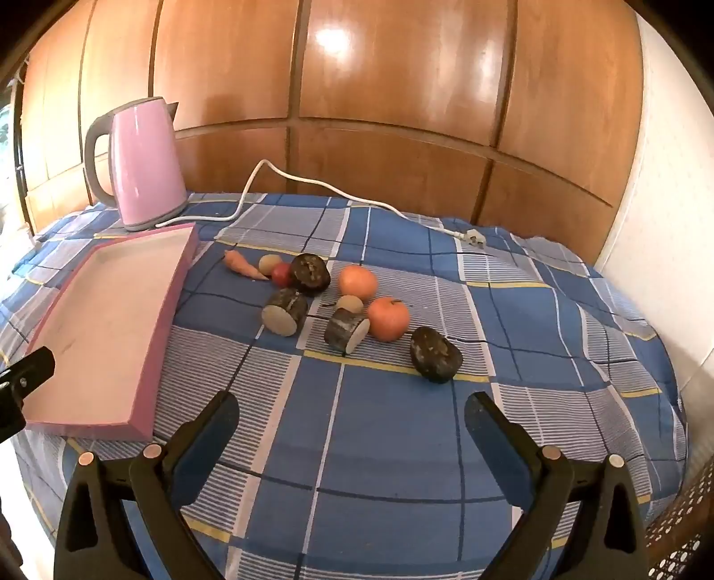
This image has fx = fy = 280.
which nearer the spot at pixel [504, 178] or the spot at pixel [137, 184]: The spot at pixel [137, 184].
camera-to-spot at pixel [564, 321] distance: 0.280 m.
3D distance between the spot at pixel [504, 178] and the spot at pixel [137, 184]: 0.686 m.
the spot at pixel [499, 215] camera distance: 0.492 m.
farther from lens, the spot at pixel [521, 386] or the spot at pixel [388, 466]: The spot at pixel [521, 386].
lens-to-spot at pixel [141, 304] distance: 0.234 m.
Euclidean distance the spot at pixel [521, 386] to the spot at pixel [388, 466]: 0.151 m.
